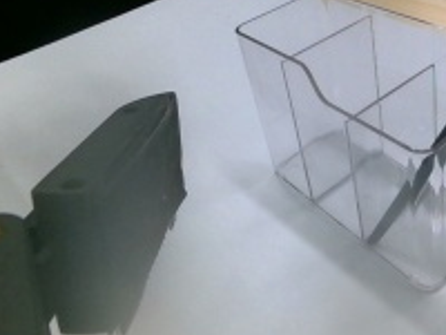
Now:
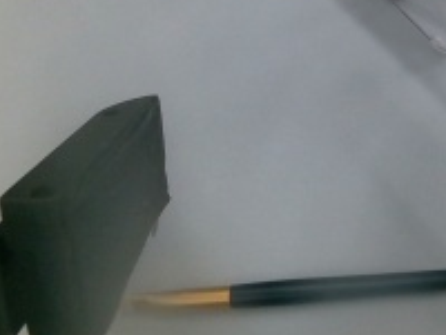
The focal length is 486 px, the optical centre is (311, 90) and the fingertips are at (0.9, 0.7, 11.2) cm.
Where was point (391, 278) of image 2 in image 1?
out of view
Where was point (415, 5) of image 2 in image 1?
[390, 248]
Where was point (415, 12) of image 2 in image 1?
[392, 254]
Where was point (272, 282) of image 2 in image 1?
out of view
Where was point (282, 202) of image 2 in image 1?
out of view
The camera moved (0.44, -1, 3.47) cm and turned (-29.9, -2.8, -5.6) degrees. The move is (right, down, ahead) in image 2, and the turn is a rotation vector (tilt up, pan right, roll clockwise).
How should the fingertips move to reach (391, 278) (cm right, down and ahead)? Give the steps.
Match in image 1: out of view, so can't triangulate
Depth ~ 16.0 cm
Right of the camera = (x - centre x) * depth / focal length = (391 - 311) * 16.0 / 486 = 2.6 cm
Down from the camera = (y - centre y) * depth / focal length = (278 - 90) * 16.0 / 486 = 6.2 cm
From the fingertips = (right, down, depth) - fingertips = (2.6, 6.2, 16.0) - (0.9, 0.7, 11.2) = (1.7, 5.5, 4.8) cm
Is that point where the fingertips would close? no
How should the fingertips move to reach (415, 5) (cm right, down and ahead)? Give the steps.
Match in image 1: (390, 248)
Lens distortion: small, but the shift is too small to rely on once the turn is undone
Depth ~ 19.7 cm
Right of the camera = (x - centre x) * depth / focal length = (415 - 311) * 19.7 / 486 = 4.2 cm
Down from the camera = (y - centre y) * depth / focal length = (5 - 90) * 19.7 / 486 = -3.4 cm
From the fingertips = (right, down, depth) - fingertips = (4.2, -3.4, 19.7) - (0.9, 0.7, 11.2) = (3.3, -4.1, 8.5) cm
Is that point where the fingertips would close? no
